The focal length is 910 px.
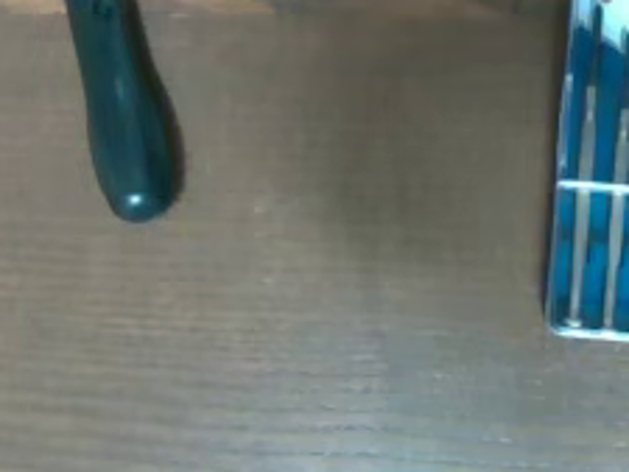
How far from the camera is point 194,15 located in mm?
308

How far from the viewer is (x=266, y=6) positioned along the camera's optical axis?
0.304 m

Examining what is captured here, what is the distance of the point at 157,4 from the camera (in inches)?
12.24

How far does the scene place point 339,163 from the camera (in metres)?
0.294

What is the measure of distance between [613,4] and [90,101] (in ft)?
0.542

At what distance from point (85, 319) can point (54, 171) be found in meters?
0.049

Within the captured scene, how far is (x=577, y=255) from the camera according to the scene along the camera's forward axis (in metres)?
0.270

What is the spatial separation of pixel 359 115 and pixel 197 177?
2.17 inches

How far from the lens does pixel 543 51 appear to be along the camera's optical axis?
286mm

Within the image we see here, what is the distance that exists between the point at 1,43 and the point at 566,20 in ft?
0.602

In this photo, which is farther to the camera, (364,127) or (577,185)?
(364,127)

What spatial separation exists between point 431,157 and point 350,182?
27 millimetres

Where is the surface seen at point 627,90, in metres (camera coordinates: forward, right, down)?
(0.274, 0.098, -0.046)

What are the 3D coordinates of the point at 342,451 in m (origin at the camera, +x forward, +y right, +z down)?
(0.284, 0.010, 0.067)

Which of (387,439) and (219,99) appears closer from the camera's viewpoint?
(387,439)

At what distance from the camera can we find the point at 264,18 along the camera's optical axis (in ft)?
0.997

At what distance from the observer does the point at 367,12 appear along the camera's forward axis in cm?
29.8

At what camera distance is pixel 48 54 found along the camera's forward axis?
0.315m

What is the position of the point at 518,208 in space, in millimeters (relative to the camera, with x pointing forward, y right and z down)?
(282, 65, -9)

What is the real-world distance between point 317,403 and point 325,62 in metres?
0.109
